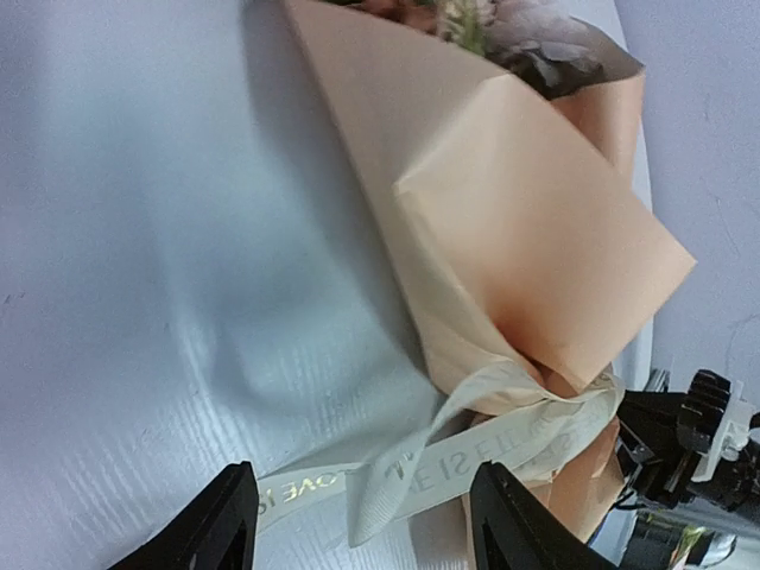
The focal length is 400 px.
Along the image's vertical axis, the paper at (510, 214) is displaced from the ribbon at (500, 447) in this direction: up.
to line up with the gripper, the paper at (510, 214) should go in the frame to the left.
